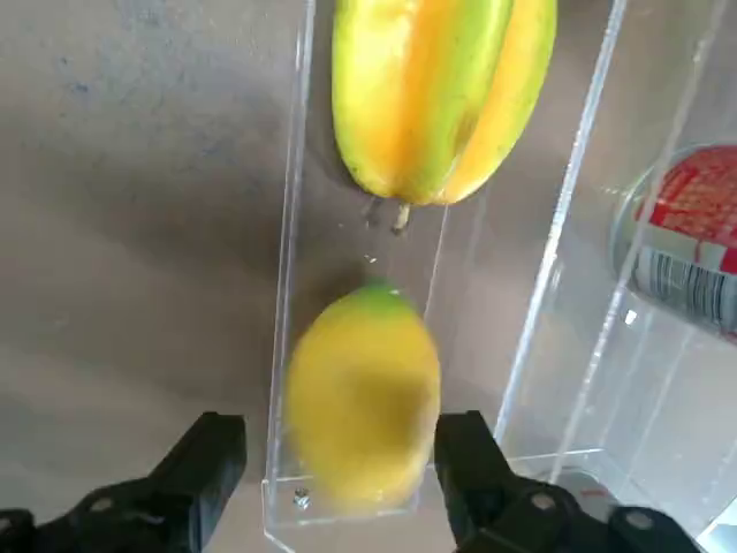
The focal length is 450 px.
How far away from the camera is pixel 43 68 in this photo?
147 mm

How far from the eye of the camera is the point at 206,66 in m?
0.159

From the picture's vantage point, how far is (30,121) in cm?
15.1

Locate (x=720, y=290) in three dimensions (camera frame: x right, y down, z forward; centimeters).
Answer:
(8.6, 0.2, 10.8)

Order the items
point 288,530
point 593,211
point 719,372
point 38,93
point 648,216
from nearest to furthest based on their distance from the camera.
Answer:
point 648,216
point 38,93
point 593,211
point 288,530
point 719,372

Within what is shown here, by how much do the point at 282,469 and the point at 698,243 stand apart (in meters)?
0.209

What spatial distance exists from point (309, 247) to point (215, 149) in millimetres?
54

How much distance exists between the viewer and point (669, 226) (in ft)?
0.394

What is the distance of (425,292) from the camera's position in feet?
0.719

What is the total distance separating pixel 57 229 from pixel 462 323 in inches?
7.19

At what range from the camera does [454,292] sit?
22.4cm

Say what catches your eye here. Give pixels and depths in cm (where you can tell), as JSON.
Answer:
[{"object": "bigger yellow-green fruit", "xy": [443, 93], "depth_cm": 12.4}, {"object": "yellow fruit", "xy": [363, 398]}]

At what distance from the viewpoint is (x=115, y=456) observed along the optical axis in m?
0.206

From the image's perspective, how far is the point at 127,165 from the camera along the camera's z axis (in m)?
0.164

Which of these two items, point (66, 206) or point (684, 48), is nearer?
point (66, 206)

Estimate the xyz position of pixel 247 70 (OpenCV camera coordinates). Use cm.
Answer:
(-4.6, -7.8, 16.3)

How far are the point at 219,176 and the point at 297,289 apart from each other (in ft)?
0.191

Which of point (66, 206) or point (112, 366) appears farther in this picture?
point (112, 366)
